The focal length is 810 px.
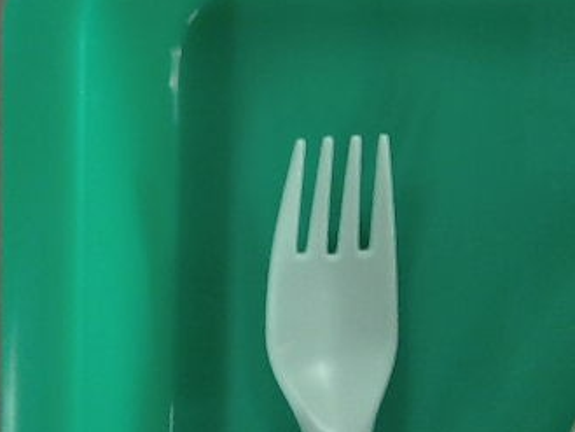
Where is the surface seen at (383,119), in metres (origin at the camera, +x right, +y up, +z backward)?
(0.019, 0.019, -0.163)

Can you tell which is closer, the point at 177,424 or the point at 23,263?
the point at 23,263

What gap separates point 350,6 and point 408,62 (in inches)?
0.63

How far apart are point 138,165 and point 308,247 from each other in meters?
0.037

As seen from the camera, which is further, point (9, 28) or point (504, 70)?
point (504, 70)

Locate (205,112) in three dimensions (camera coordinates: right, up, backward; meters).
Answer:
(-0.017, 0.021, -0.165)

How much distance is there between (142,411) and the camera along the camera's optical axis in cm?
16.8

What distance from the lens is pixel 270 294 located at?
16.3 cm

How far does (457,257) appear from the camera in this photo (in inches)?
6.56

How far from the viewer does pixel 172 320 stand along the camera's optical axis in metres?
0.171

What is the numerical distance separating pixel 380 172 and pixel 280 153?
21 mm

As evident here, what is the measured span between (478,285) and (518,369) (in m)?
0.019

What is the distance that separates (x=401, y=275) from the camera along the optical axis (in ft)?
0.550

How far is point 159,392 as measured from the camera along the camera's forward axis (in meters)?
0.171

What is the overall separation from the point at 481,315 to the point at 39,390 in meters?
0.087

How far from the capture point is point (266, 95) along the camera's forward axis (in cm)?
16.4

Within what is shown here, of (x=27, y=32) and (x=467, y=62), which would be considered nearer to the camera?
(x=27, y=32)

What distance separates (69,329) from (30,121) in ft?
0.119

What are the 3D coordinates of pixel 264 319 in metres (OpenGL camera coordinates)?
(-0.005, -0.021, -0.170)

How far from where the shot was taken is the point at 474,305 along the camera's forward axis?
168 mm

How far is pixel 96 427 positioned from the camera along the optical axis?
0.505ft
